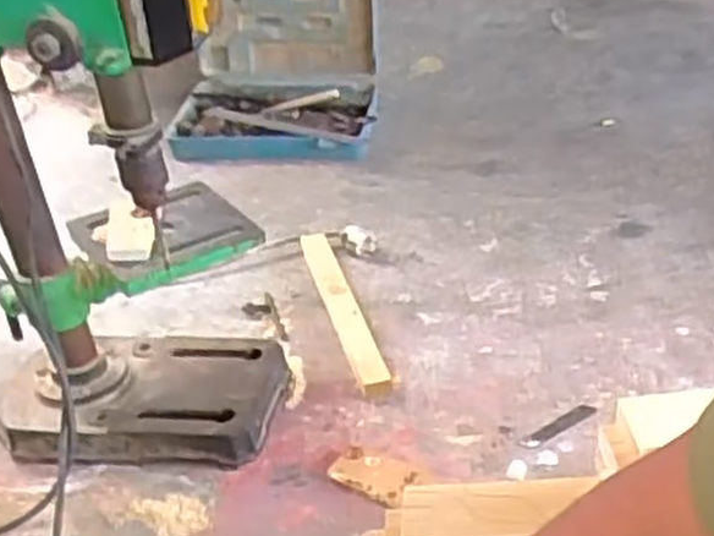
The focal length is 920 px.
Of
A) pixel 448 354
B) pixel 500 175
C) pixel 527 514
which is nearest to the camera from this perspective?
pixel 527 514

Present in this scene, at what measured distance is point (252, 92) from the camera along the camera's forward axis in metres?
1.795

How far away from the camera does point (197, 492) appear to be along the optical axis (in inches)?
37.41

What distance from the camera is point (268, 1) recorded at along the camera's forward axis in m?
1.843

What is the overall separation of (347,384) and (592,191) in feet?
1.758

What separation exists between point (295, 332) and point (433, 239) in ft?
0.877

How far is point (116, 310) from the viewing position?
4.044 ft

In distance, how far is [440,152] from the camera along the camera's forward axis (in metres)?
1.551

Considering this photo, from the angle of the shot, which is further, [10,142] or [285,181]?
[285,181]

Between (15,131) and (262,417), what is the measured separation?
35.4 centimetres

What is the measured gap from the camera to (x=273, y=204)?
145.7 centimetres

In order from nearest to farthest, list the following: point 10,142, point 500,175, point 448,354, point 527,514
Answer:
1. point 527,514
2. point 10,142
3. point 448,354
4. point 500,175

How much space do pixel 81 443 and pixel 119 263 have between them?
0.619 ft

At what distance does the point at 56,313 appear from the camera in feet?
3.247

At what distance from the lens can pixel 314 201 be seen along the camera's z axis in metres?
1.462

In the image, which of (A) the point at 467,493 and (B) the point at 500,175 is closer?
(A) the point at 467,493

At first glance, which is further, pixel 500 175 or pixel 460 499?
pixel 500 175

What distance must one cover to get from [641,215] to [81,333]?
2.487ft

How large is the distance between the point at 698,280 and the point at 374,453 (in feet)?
1.648

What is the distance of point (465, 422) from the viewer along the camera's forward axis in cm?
99.4

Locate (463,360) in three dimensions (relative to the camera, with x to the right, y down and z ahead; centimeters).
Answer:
(12.6, 10.8, 108.5)

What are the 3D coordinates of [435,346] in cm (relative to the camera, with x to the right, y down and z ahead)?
(9.5, 9.5, 111.8)

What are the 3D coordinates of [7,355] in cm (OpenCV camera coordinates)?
(-40.4, 10.9, 117.9)
